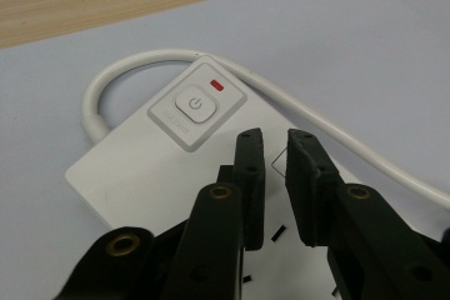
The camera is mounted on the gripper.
**Determine whether the power button is narrower than 0.7 cm. Write 1 for yes and 0 for no.**
0

**What's the 3D distance the small red light at pixel (216, 84) to the power button at pixel (194, 103)? Use centimeters. Just the number.**
1.4

**Estimate how far from the lens the power button is. Use centimeters. Just the number.**
12.2

